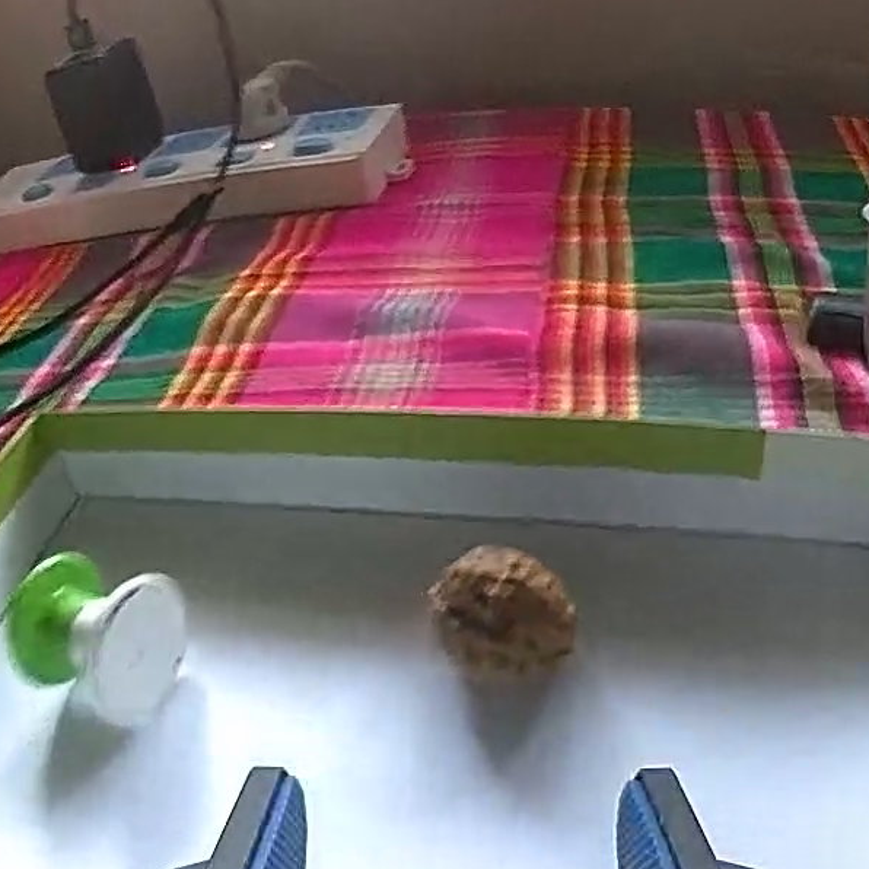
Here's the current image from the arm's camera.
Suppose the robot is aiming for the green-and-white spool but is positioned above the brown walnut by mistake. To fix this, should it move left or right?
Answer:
Left
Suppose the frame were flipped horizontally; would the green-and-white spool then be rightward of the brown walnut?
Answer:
Yes
